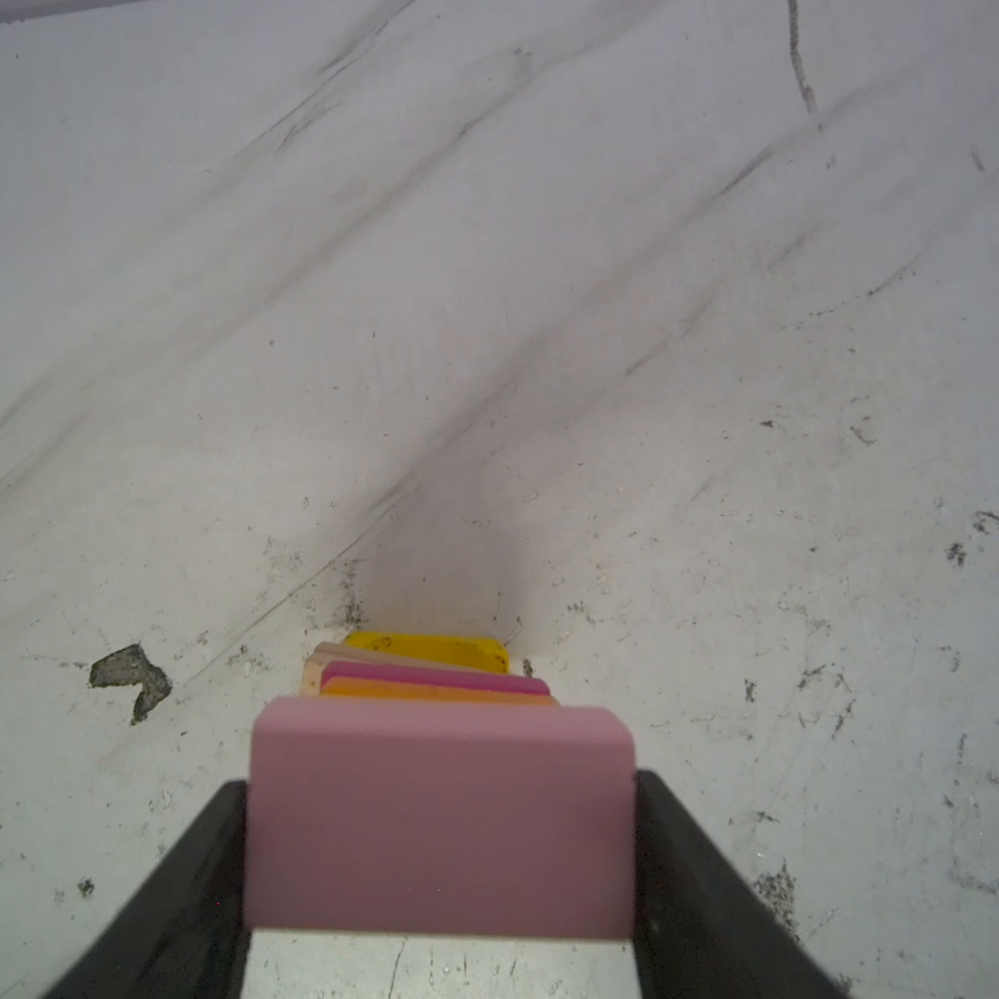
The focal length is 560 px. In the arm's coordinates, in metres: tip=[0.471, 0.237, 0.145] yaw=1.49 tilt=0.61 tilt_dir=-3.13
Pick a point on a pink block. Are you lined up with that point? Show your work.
Pink block: at (440, 855)
Where the gripper would land if lowered vertically: (426, 804)
Offset right in the image ≈ 0.002 m
Offset up in the image ≈ -0.003 m
Image right, in the arm's axes = (cos(yaw), sin(yaw)) = (cos(1.49), sin(1.49)) = (0.081, 0.997)
Image up, in the arm's axes = (-sin(yaw), cos(yaw)) = (-0.997, 0.081)
Move = offset right · image right + offset up · image up = 0.002 · (0.081, 0.997) + (-0.003) · (-0.997, 0.081) = (0.003, 0.002) m
Target = tip + move = (0.471, 0.237) + (0.003, 0.002) = (0.474, 0.239) m
Distance to move = √(0.003² + 0.002²) = 0.004 m
Lined up (within 0.02 m)? 0.004 < 0.02, so yes
